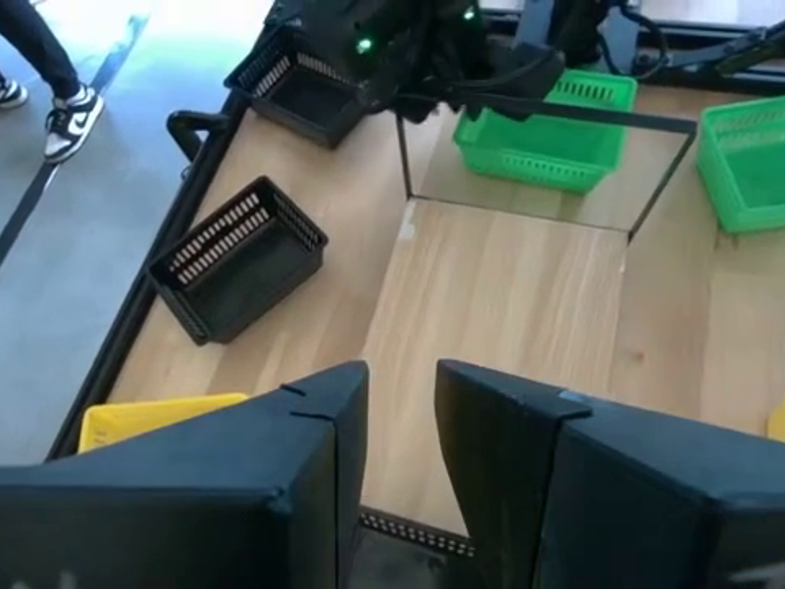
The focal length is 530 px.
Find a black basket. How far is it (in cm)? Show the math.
Position in the image: (247, 254)
Edges: (174, 314), (302, 212)
Apparent size = sqrt((302 - 174)^2 + (314 - 212)^2) = 164 px
True size ≈ 16.4 cm
Depth = focal length * true size / apparent size = 530 * 16.4 / 164 = 53.0 cm
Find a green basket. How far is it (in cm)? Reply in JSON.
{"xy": [538, 161], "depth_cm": 50.4}
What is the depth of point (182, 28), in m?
2.179
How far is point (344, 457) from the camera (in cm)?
6.6
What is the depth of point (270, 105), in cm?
62.7
